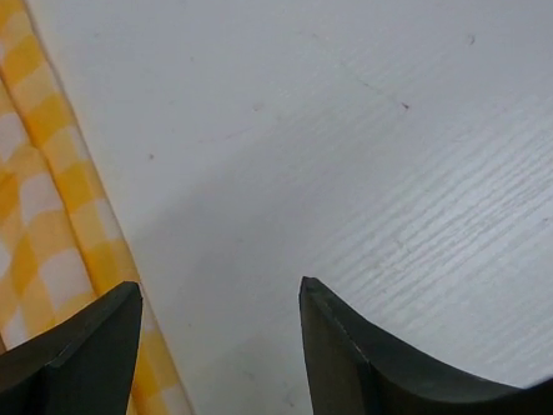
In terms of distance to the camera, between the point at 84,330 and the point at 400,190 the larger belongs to the point at 400,190.
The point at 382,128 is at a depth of 209 mm.
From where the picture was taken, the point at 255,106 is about 233 mm away.
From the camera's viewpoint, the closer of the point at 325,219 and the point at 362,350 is the point at 362,350.
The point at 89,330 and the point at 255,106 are 156 mm apart.
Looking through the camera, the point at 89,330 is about 98 mm away.
